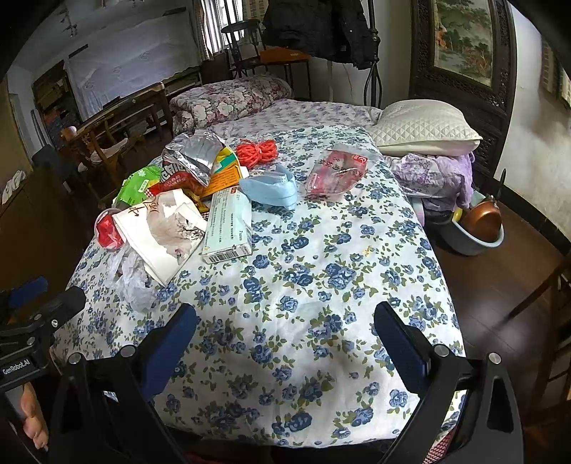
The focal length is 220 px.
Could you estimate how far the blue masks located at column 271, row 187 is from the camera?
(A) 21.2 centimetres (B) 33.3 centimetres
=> A
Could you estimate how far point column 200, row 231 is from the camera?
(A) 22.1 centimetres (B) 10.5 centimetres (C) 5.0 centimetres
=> A
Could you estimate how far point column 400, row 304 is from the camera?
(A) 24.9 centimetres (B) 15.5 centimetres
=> B
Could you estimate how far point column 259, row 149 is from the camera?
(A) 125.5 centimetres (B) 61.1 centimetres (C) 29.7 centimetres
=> C
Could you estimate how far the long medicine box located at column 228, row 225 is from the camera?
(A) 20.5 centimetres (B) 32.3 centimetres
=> A
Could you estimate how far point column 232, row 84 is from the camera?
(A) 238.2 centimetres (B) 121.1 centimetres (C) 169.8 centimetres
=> B
